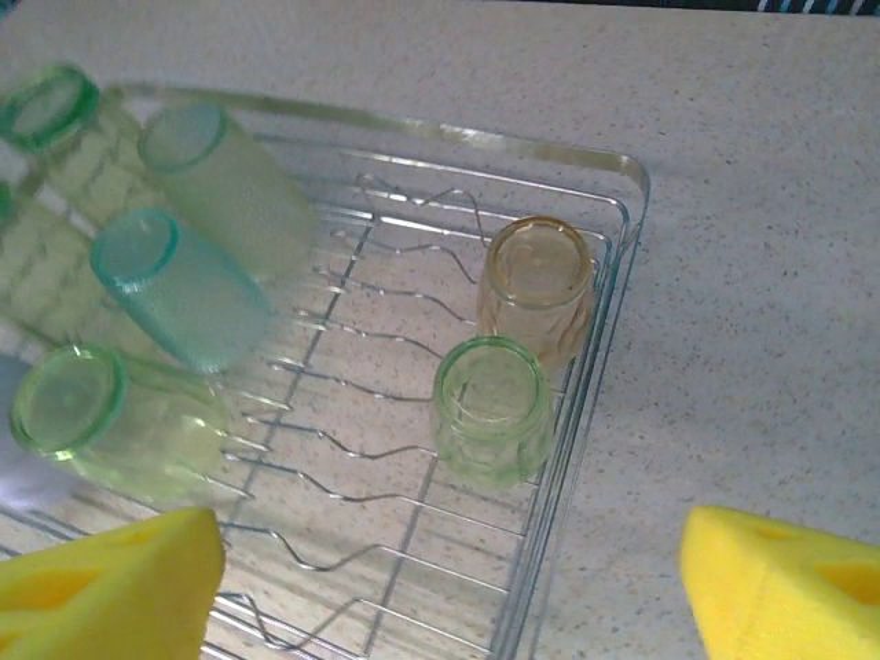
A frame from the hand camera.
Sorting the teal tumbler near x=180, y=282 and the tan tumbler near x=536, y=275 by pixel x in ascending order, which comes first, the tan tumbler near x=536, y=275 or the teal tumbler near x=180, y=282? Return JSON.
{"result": "the teal tumbler"}
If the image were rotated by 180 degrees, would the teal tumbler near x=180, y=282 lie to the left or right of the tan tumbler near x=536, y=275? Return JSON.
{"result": "right"}
